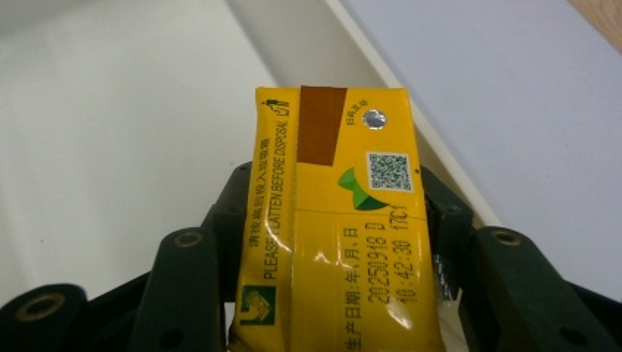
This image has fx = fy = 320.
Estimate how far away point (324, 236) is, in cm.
7.5
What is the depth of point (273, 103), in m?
0.091
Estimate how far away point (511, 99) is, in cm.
20.3
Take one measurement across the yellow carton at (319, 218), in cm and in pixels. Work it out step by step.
True size ≈ 4.3 cm
Edge pixels: (247, 219), (424, 217)
Size in pixels = √((424 - 247)² + (219 - 217)²) = 177 px
